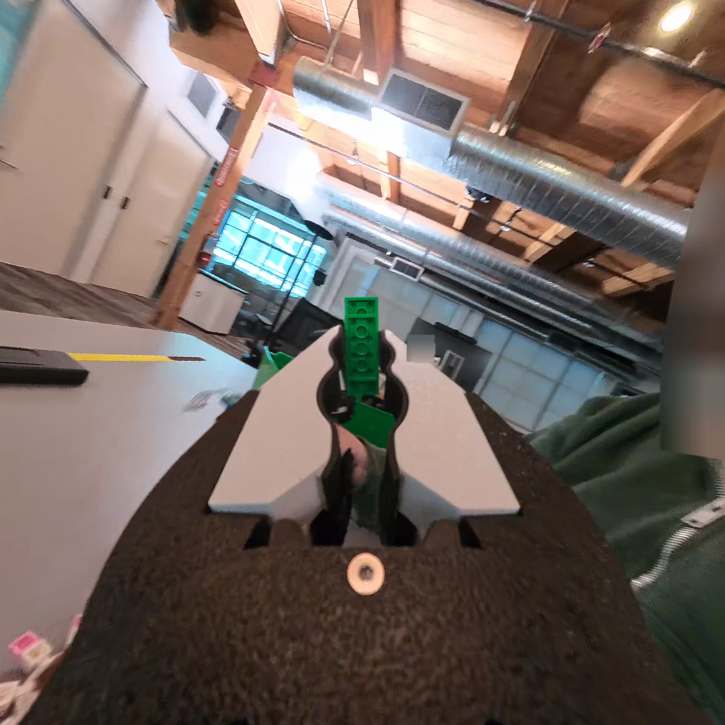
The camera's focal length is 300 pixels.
[INFO] distance point <65, 313> to point <78, 159> (meters): 1.93
[INFO] sensor-to-point <65, 313> distance (meters): 2.53
[INFO] depth difference (point <578, 216> farther than point <192, 477>) (meters): 2.45
